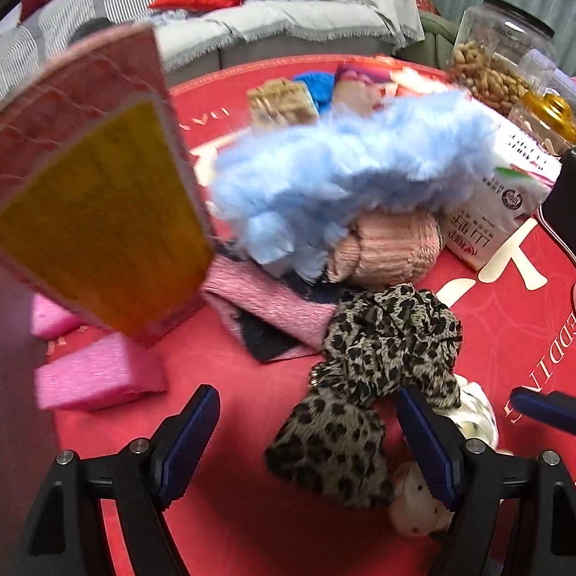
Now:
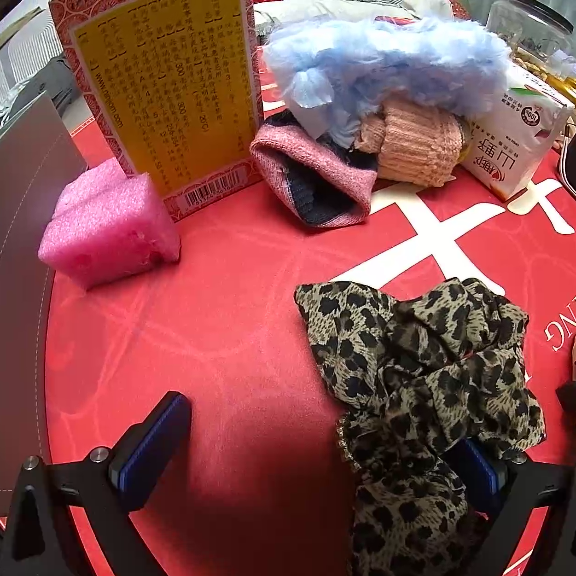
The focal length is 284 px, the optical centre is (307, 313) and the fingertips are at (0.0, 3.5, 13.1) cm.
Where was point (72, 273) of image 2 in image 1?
[72, 408]
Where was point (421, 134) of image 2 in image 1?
[399, 250]
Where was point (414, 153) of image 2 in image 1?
[390, 270]
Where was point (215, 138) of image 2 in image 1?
[174, 275]
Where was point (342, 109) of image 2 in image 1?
[307, 246]
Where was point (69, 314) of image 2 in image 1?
[77, 434]
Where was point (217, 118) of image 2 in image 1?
[170, 259]
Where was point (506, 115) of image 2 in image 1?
[485, 196]
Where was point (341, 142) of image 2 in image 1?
[305, 277]
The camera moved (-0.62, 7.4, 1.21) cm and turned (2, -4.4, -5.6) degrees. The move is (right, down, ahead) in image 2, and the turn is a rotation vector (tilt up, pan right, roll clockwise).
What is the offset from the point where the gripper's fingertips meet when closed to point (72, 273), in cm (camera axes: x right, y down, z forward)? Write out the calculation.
Match in image 1: (72, 408)
Lens distortion: too large to triangulate
Estimated depth ≈ 12.1 cm
Right of the camera ≈ -13.5 cm
Down from the camera ≈ -2.3 cm
From the fingertips = (right, down, depth) − fingertips = (-13.5, -2.3, 12.1) − (0.0, 3.5, 13.1) = (-13.5, -5.8, -1.0) cm
Would the fingertips close on that exact spot? no
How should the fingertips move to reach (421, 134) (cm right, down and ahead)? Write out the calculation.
Match in image 1: (399, 250)
Lens distortion: too large to triangulate
Estimated depth ≈ 12.3 cm
Right of the camera ≈ 6.2 cm
Down from the camera ≈ -9.7 cm
From the fingertips = (right, down, depth) − fingertips = (6.2, -9.7, 12.3) − (0.0, 3.5, 13.1) = (6.2, -13.2, -0.8) cm
Would the fingertips close on that exact spot? no
